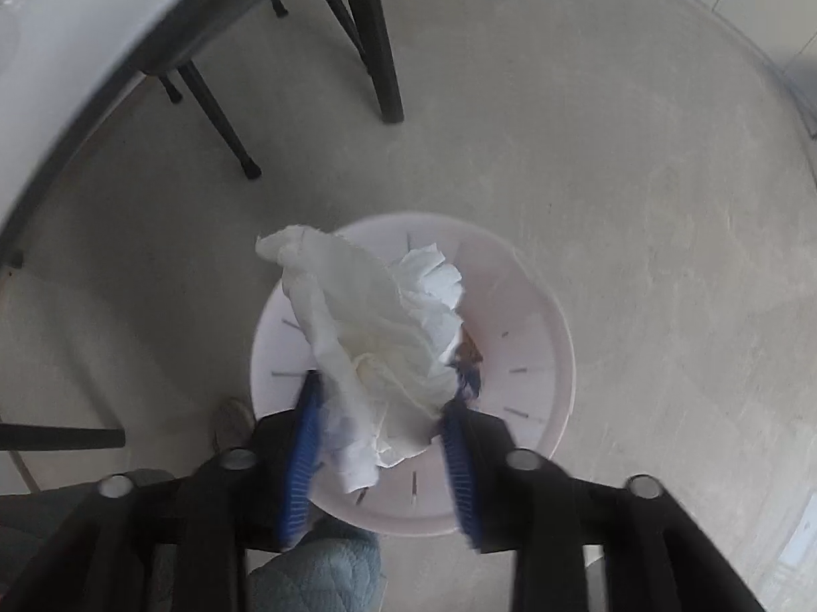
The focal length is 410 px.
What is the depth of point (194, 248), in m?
0.91
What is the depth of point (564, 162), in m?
0.89
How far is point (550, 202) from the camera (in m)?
0.87
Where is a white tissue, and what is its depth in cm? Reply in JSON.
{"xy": [382, 330], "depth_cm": 11.3}
